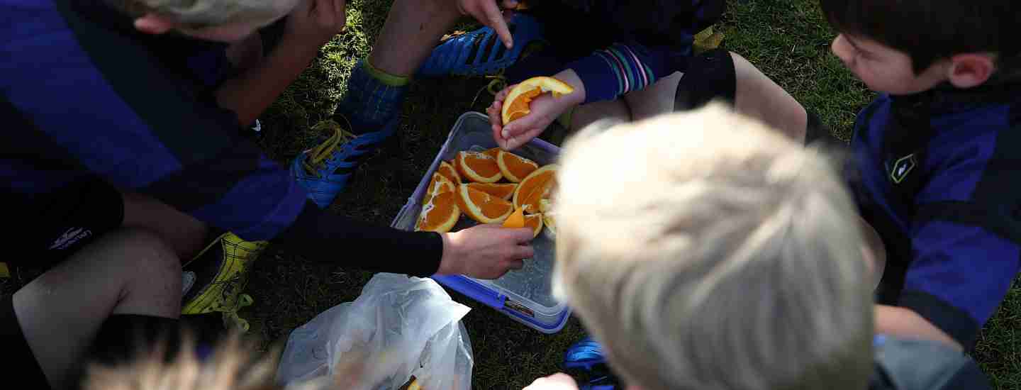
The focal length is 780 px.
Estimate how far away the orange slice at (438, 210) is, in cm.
256.2
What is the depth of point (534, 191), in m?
2.59
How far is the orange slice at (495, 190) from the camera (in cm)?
264.3
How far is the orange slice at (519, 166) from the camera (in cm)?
266.2
